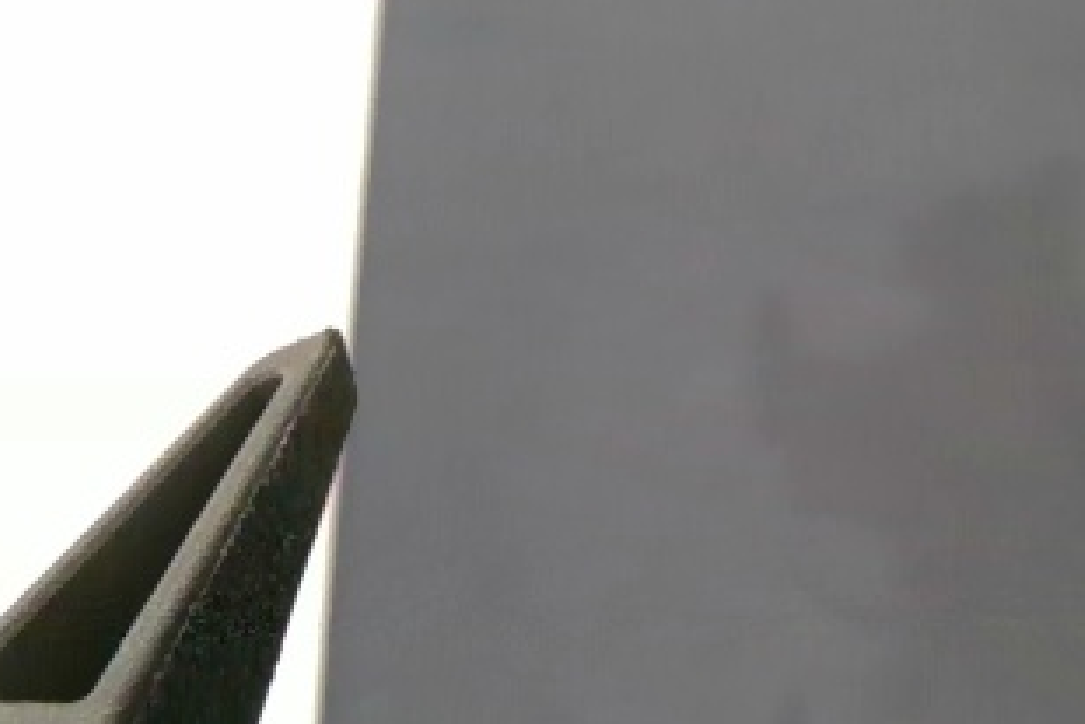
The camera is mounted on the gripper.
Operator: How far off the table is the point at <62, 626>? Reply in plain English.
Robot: The point at <62, 626> is 29.5 centimetres above the table.
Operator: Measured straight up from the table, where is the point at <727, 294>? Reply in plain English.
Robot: Relative to the table, the height of the point at <727, 294> is 0.0 centimetres.
